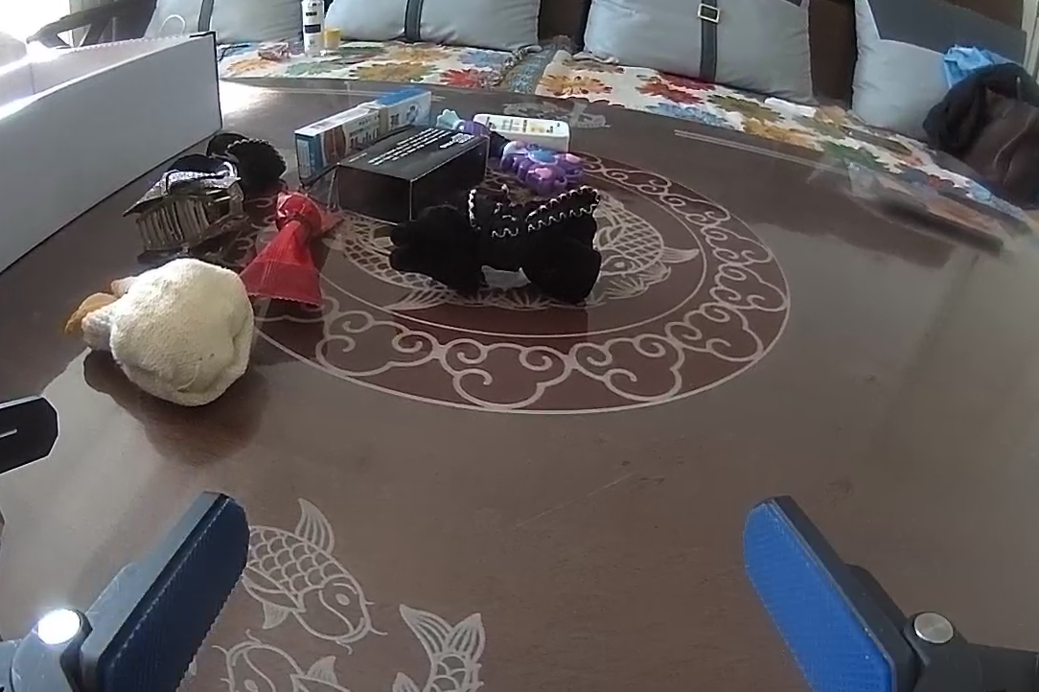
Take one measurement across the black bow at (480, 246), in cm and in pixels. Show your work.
True size ≈ 10.2 cm
Edges: (392, 249), (593, 244)
Size in pixels = √((593 − 392)² + (249 − 244)²) = 201 px
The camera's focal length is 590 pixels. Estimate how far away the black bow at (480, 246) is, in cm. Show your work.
Distance = focal length × true size / size in pixels = 590 × 10.2 / 201 = 29.9 cm
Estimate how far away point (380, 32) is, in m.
1.28
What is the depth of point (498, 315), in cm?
29.2
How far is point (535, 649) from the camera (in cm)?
15.6
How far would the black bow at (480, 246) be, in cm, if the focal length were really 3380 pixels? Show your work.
Distance = focal length × true size / size in pixels = 3380 × 10.2 / 201 = 171.5 cm
